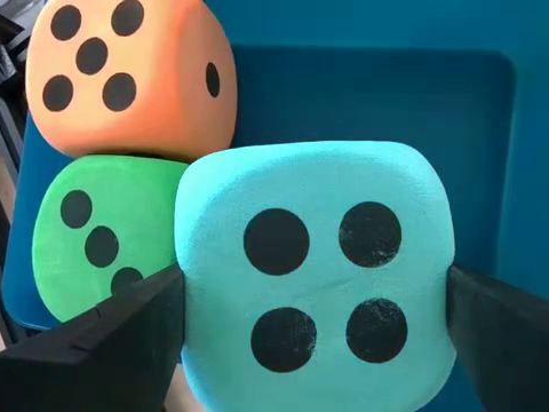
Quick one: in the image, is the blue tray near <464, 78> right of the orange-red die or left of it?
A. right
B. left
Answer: A. right
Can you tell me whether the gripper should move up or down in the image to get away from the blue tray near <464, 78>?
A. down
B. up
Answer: A. down
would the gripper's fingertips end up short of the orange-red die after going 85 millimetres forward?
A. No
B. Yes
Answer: A. No
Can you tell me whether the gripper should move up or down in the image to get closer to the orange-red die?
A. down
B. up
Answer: B. up
